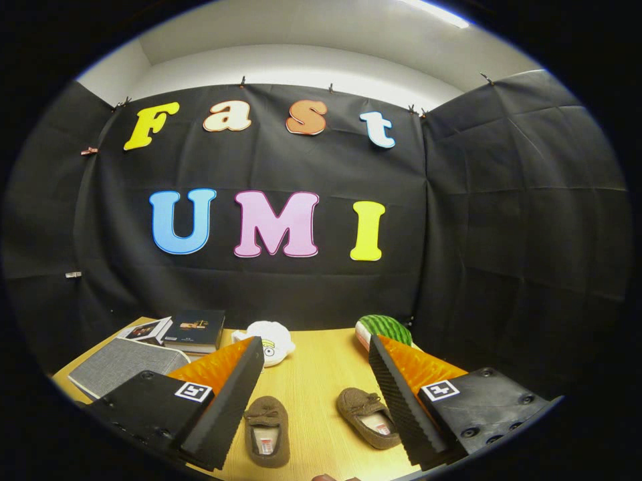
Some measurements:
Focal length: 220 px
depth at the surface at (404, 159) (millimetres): 1071
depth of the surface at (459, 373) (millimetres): 71
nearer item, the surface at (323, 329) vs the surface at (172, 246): surface at (172, 246)
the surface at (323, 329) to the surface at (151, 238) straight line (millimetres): 950
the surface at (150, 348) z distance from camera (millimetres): 291
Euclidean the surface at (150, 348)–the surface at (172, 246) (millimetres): 647
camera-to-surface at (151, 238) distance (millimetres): 789
